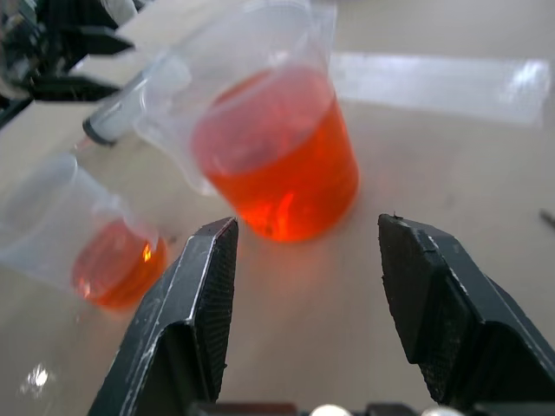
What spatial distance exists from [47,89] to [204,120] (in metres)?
0.254

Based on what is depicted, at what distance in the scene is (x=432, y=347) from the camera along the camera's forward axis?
0.072m

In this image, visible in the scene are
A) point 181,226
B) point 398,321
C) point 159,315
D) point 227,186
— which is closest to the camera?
point 159,315

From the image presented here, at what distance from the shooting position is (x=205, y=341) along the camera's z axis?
0.065m

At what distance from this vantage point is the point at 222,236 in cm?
8.1

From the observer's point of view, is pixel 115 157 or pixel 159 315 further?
pixel 115 157

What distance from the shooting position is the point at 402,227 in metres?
0.084

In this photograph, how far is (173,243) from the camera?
24.2cm

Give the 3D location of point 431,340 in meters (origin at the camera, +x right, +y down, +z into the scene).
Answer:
(0.034, 0.028, 0.073)

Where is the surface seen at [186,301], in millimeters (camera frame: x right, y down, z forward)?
(-16, 17, 63)

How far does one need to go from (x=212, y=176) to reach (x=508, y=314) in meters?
0.138

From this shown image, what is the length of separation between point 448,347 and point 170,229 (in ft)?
0.699

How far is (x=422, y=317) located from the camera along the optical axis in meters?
0.072

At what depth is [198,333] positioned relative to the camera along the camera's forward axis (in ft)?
0.202

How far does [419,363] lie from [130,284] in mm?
188

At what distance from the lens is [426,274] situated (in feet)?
0.232

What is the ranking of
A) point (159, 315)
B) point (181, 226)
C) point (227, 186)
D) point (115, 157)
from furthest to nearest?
point (115, 157) → point (181, 226) → point (227, 186) → point (159, 315)

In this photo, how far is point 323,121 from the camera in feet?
0.526

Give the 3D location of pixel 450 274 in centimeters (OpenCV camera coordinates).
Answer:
(3.5, 1.3, 6.7)

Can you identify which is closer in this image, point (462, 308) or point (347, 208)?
point (462, 308)

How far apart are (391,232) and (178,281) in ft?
0.186

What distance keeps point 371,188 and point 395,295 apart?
119 mm
